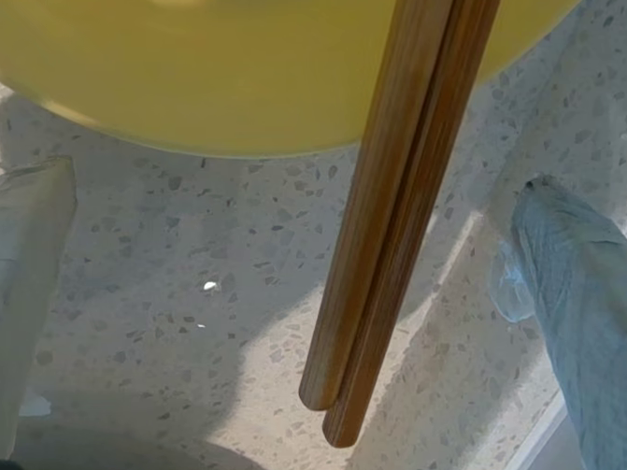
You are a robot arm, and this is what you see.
Query: Tell me how far it is between the point at (312, 240) and the point at (243, 200). [mm]
Result: Approx. 23 mm.
Query: Tell me how far it is between the point at (553, 149) and the point at (557, 100). [mm]
Result: Approx. 12 mm.
Query: Tell me how far it is between the point at (115, 440) and the point at (144, 429). [mm]
Result: Approx. 10 mm.
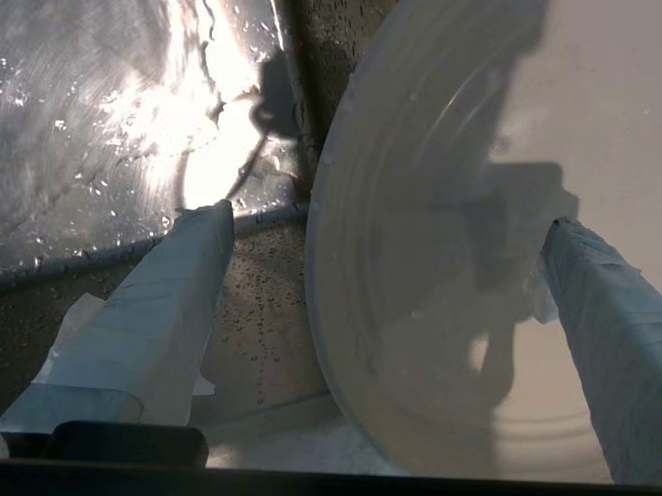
Query: Tell me how far it is between the sink at pixel (40, 123) and the point at (121, 53). [mm]
Result: Approx. 74 mm.
Query: Tell me how far it is between the point at (61, 61) and the point at (190, 179). [mm]
Result: Approx. 112 mm.
Query: Tell me how far it is between the point at (404, 375) and the point at (192, 69). [mm]
Result: Approx. 264 mm.
